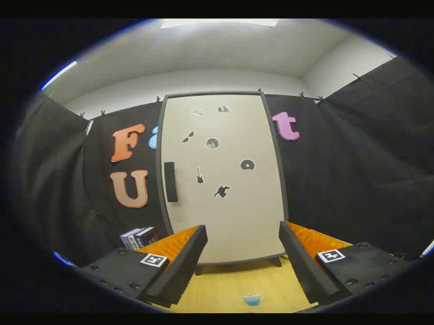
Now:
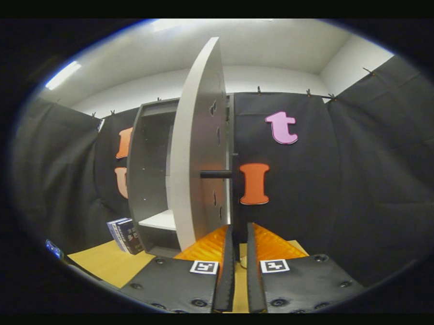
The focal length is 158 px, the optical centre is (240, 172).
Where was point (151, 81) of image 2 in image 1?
[145, 84]
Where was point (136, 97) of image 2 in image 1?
[129, 97]
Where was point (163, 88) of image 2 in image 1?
[159, 89]
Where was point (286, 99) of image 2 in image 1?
[284, 101]
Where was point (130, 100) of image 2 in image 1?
[123, 100]
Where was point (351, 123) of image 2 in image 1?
[342, 120]
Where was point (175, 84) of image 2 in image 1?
[173, 85]
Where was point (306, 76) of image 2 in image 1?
[291, 80]
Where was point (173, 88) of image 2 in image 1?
[170, 89]
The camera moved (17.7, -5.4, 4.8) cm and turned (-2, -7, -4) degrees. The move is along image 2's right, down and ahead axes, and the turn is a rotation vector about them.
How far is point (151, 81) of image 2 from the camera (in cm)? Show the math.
In image 1: (145, 84)
Lens distortion: too large to triangulate
Depth ~ 131.6 cm
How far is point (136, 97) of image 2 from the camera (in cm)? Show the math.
In image 1: (129, 97)
Lens distortion: too large to triangulate
Depth ~ 130.4 cm
